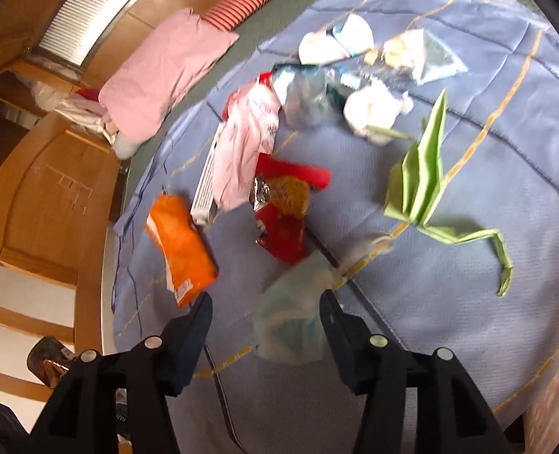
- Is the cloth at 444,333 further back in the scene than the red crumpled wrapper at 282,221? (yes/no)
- no
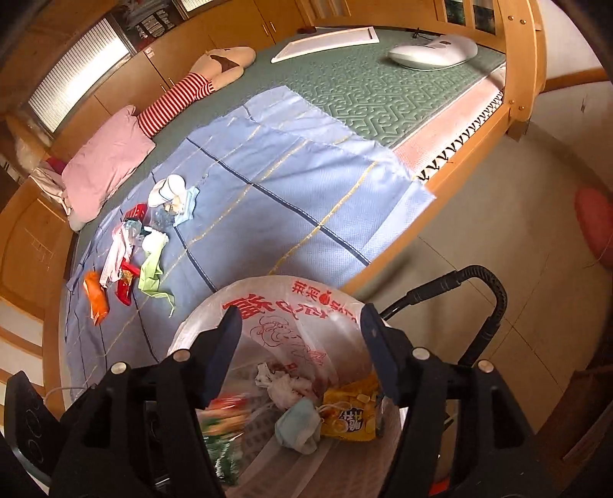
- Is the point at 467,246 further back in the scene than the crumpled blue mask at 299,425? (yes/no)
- yes
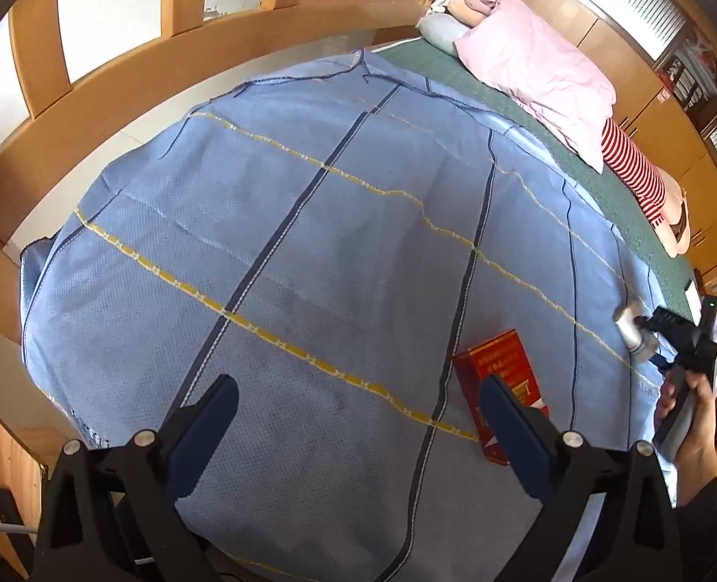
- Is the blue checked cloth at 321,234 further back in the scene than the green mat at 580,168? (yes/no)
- no
